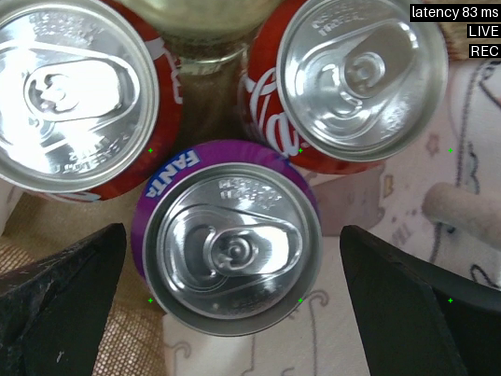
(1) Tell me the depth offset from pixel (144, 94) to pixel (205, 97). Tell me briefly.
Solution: The extra depth of pixel (205, 97) over pixel (144, 94) is 110 millimeters.
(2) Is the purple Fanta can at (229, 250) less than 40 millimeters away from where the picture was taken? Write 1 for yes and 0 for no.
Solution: 0
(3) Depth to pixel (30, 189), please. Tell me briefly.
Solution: Looking through the camera, pixel (30, 189) is about 100 millimeters away.
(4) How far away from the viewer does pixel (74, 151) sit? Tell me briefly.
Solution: The distance between the lens and pixel (74, 151) is 98 millimeters.
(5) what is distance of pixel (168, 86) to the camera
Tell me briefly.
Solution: Seen from the camera, pixel (168, 86) lies at a depth of 107 millimeters.
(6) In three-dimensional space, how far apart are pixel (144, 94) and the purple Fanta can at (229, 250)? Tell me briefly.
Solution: Pixel (144, 94) and the purple Fanta can at (229, 250) sit about 51 millimeters from each other.
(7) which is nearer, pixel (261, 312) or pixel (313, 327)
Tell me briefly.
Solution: Comparing pixel (261, 312) with pixel (313, 327), the nearer to the camera is pixel (261, 312).
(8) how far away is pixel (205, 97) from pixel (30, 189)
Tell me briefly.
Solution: Measured in 3D, the distance from pixel (30, 189) to pixel (205, 97) is 127 millimeters.
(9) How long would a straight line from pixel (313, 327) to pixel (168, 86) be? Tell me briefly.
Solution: The distance of pixel (313, 327) from pixel (168, 86) is about 197 millimeters.
